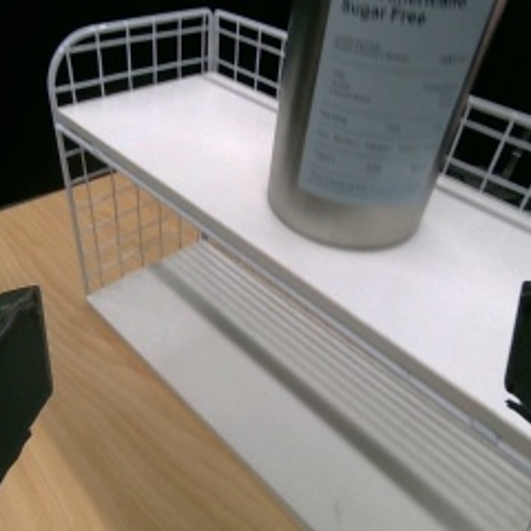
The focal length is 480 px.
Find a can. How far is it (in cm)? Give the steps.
Pixel: (372, 118)
Edges: (279, 107), (457, 128)
Apparent size = √((457 - 279)² + (128 - 107)²) = 179 px
Real size ≈ 8.2 cm
Distance from the camera = focal length × real size / apparent size = 480 × 8.2 / 179 = 22.0 cm
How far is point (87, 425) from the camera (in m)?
0.377
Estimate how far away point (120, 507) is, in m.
0.333
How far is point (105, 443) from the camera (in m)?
0.367
